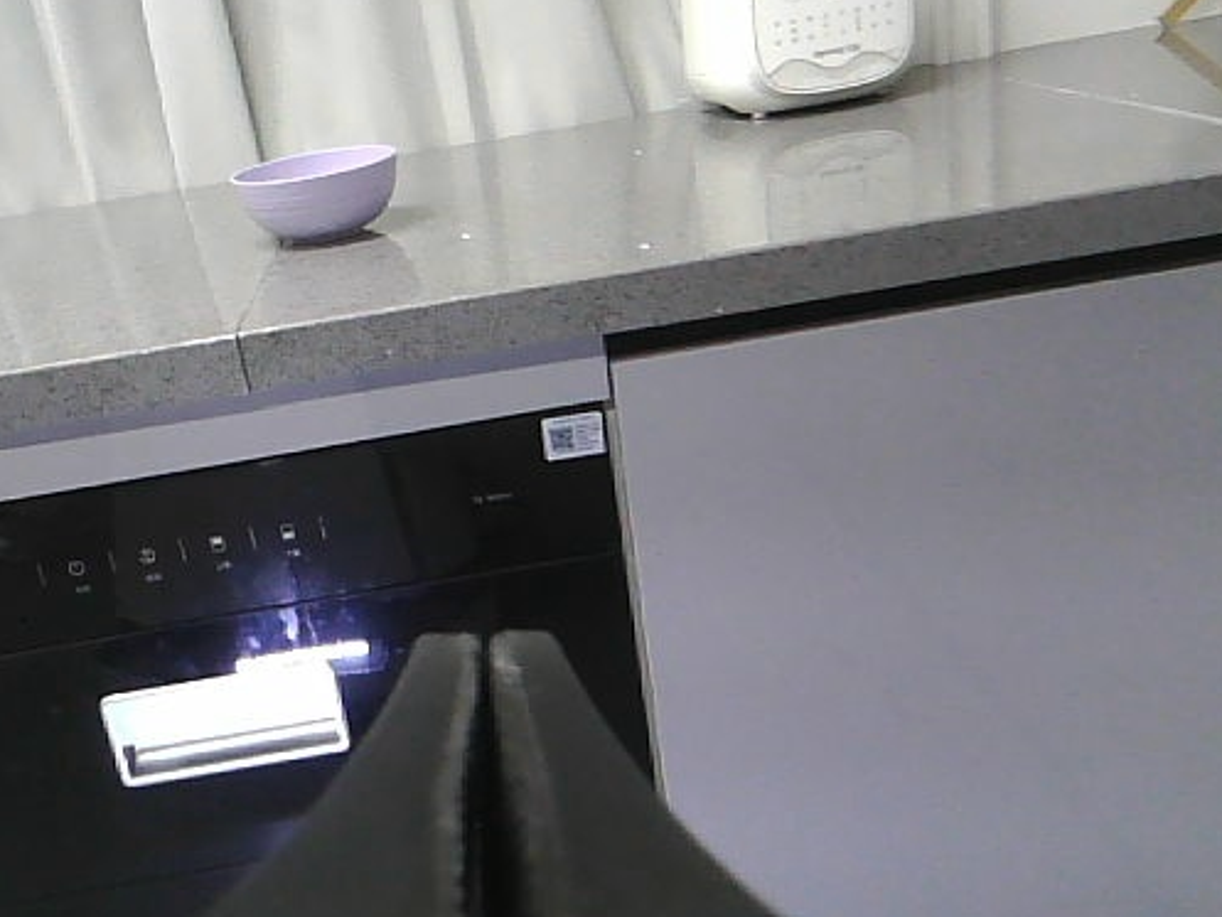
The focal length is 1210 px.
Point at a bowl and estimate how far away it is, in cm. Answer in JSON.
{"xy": [311, 197], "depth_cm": 91.8}
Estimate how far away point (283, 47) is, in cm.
133.2
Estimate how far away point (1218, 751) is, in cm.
91.8
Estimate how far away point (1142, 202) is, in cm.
75.5
